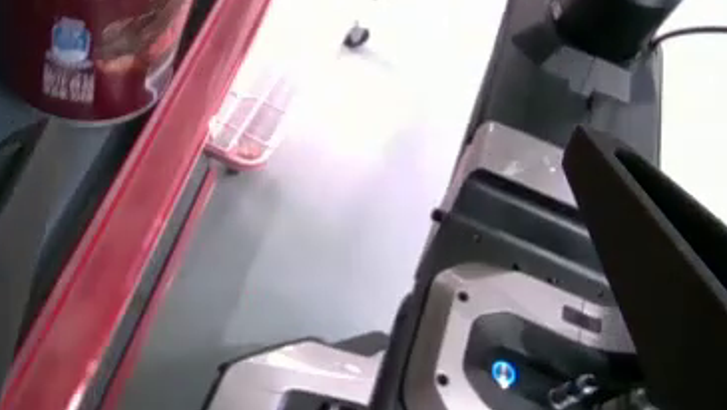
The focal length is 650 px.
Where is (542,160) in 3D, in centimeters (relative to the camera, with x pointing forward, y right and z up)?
(52.3, 13.4, 3.5)

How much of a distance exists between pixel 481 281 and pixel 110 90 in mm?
323

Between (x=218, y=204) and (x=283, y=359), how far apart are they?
0.366 metres

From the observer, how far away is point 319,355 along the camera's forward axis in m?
1.090

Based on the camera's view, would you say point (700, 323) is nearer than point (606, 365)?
Yes

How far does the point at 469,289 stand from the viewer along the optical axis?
0.463m

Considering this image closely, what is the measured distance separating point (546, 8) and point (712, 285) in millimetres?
582

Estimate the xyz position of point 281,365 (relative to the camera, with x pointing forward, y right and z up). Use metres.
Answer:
(1.053, -0.134, -0.257)

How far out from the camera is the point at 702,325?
9.1 cm

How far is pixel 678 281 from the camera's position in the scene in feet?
0.317

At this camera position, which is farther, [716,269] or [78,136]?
[78,136]

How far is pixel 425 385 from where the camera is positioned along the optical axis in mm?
418

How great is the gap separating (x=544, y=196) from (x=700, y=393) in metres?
0.420

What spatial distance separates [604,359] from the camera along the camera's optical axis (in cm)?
45.3

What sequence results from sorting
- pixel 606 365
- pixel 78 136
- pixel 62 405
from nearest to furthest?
pixel 62 405
pixel 78 136
pixel 606 365

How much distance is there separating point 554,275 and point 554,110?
14.7 centimetres

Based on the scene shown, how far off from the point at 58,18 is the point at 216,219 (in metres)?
1.092

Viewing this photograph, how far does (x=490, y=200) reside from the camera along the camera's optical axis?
1.662 ft

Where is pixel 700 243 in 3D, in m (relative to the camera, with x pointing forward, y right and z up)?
(0.101, 0.047, -0.005)

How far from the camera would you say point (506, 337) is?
46.1cm

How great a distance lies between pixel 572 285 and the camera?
50.1 cm

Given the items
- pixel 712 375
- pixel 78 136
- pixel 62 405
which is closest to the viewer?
pixel 712 375

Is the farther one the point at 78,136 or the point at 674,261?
the point at 78,136
